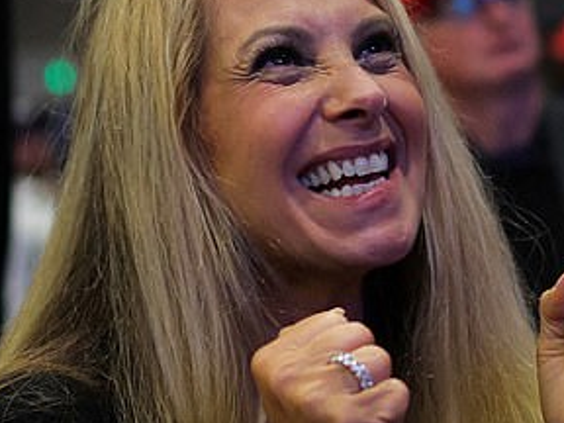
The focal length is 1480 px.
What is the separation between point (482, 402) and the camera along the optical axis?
1.67 meters

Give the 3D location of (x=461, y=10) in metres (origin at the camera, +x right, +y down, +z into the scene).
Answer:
(0.38, -0.43, 3.21)

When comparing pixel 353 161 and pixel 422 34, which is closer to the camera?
pixel 353 161

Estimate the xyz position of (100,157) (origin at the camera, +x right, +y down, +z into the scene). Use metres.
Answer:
(-0.21, -0.06, 1.69)

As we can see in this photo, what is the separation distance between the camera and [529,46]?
10.3ft

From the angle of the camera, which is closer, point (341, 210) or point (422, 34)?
point (341, 210)

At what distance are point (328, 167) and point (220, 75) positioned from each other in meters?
0.17

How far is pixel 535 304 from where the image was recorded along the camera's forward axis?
2181 mm

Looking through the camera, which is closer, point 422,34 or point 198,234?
point 198,234

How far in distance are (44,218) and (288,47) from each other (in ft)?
12.9

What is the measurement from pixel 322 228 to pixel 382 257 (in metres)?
0.07

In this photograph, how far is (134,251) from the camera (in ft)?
5.25

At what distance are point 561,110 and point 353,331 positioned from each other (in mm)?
1819

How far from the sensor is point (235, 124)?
5.25 ft

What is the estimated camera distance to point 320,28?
5.30 feet

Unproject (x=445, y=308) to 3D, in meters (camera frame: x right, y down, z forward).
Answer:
(0.19, 0.11, 1.70)

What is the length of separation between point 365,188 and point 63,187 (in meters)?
0.40

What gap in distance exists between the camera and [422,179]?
1.62 metres

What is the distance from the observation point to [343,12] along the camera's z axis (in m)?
1.64

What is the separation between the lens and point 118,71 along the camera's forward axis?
1.67m

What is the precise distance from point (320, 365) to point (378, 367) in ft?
0.17
